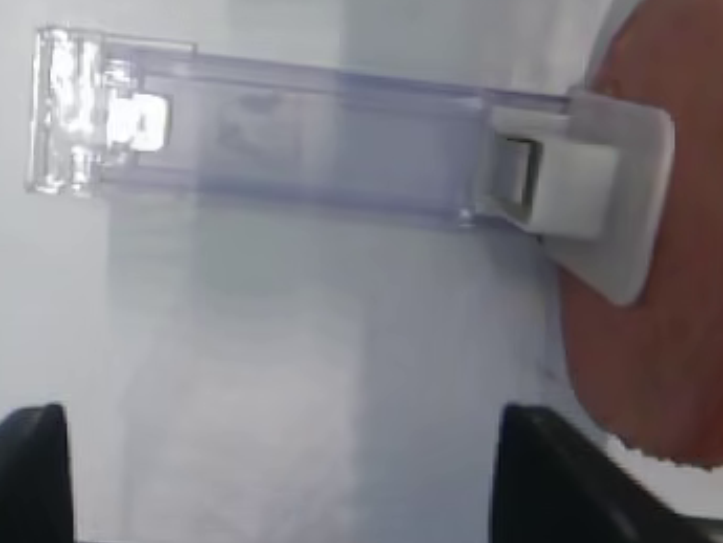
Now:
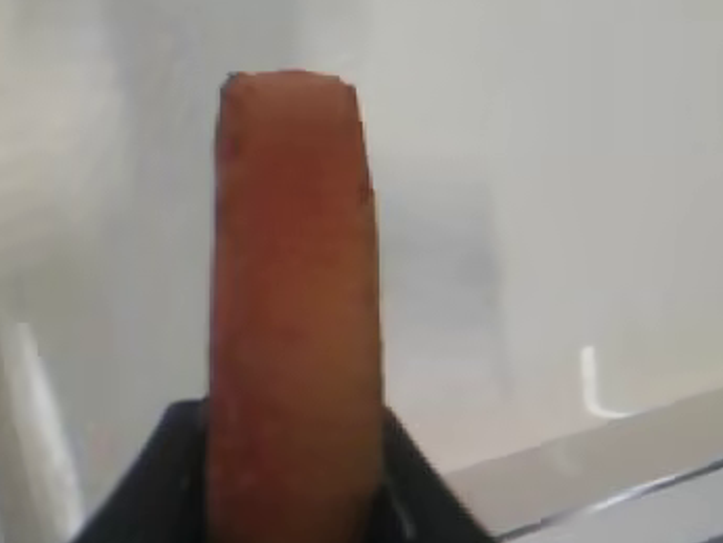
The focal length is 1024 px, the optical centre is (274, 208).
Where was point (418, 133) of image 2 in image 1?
out of view
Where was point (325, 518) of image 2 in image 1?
moved
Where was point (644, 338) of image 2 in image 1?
out of view
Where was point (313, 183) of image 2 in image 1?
moved
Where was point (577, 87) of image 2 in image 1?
out of view
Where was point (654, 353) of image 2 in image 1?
out of view
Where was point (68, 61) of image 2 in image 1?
out of view
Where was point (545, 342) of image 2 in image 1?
out of view
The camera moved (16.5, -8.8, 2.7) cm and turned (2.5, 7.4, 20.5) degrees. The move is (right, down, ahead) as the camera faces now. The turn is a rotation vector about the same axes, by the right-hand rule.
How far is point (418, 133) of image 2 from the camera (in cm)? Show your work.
Match in image 1: out of view, so can't triangulate
Depth by eye ≈ 26.5 cm
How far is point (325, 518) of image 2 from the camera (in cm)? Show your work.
Match in image 1: it moved, so can't triangulate
Depth by eye ≈ 8.6 cm
